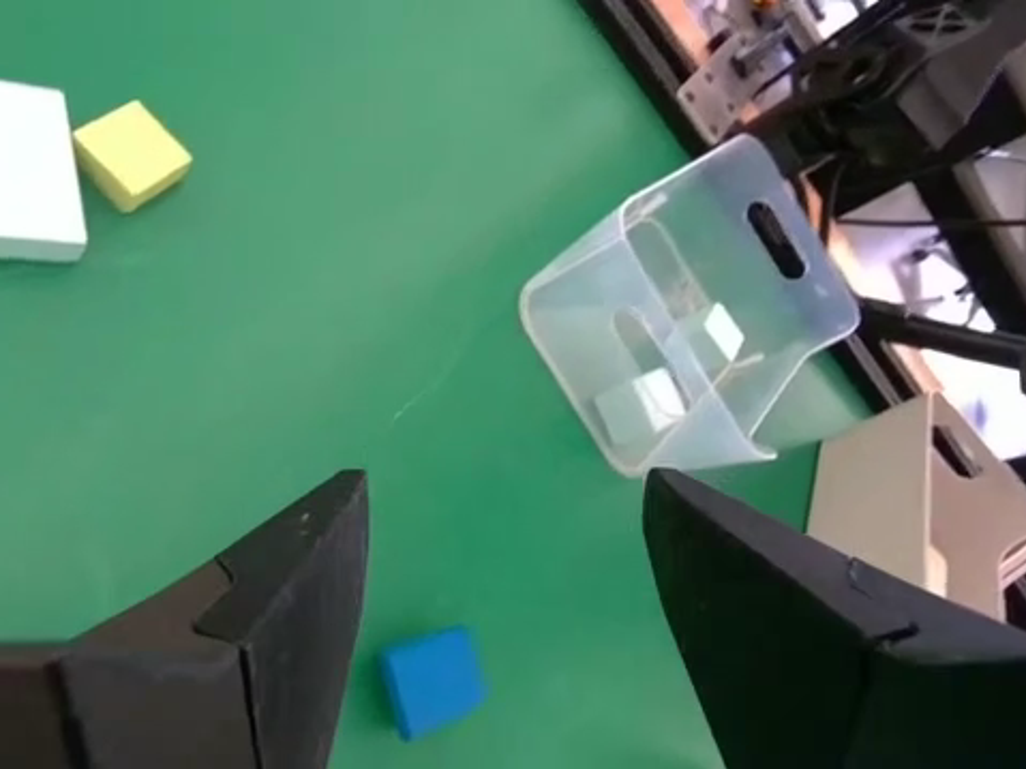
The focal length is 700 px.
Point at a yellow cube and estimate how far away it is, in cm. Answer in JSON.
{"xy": [131, 153], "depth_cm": 24.8}
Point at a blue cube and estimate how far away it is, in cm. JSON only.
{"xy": [435, 684], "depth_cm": 24.6}
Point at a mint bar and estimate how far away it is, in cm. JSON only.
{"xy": [24, 166], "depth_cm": 22.4}
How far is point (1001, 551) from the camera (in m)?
0.496
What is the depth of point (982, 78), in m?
0.430
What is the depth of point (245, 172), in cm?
29.3
